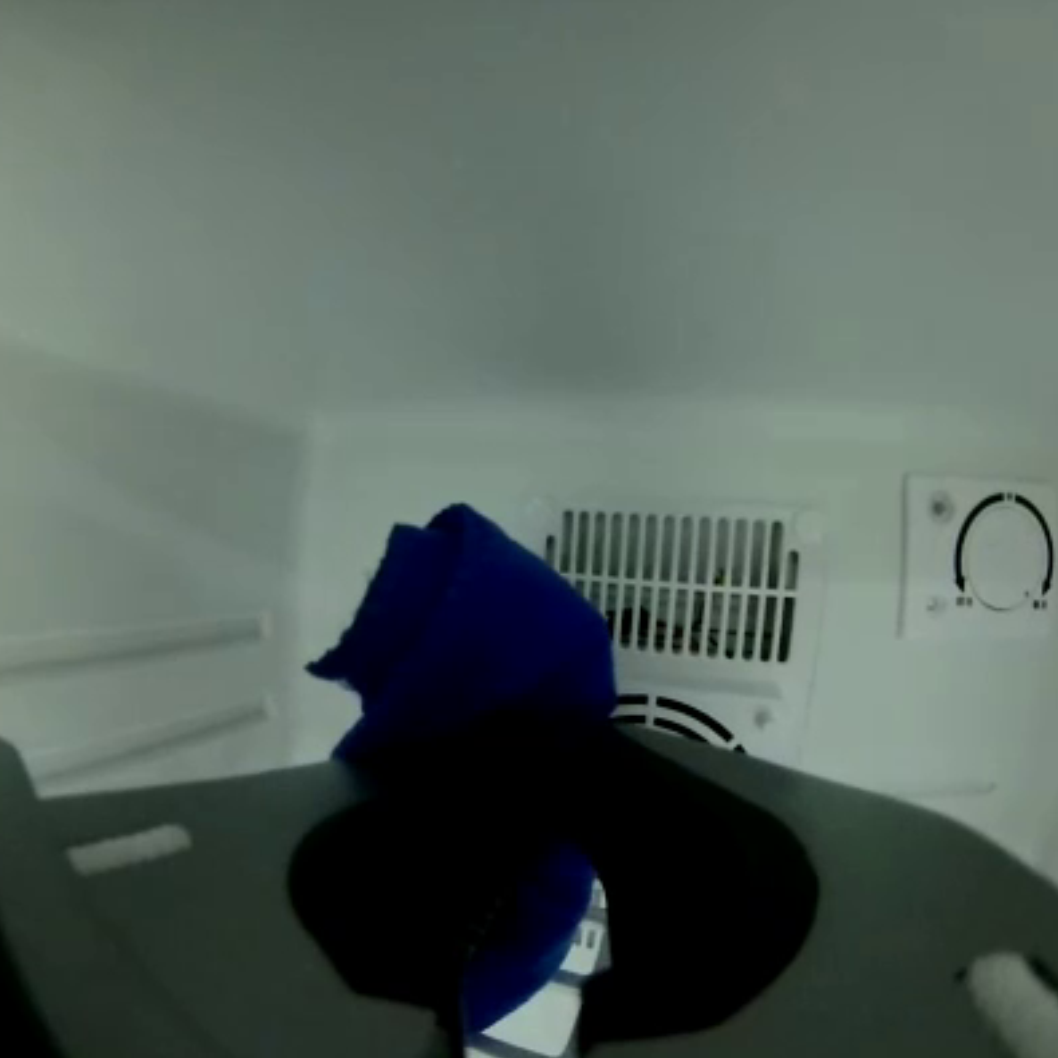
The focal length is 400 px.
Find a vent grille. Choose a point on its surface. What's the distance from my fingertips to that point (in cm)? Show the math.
Where the fingertips would meet: pixel (542, 714), depth ~ 10.7 cm
Vent grille: pixel (676, 582), depth ~ 13.0 cm
Forward = object depth - fingertip depth = 13.0 - 10.7 = 2.3 cm
Right of the fingertips ~ 4.3 cm
Down from the fingertips ~ -3.4 cm
Straight-line distance = sqrt(forward**2 + right**2 + down**2) = sqrt(2.3**2 + 4.3**2 + (-3.4)**2) = 5.9 cm
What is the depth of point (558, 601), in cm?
9.3
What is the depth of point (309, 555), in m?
0.173
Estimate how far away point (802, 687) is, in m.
0.116
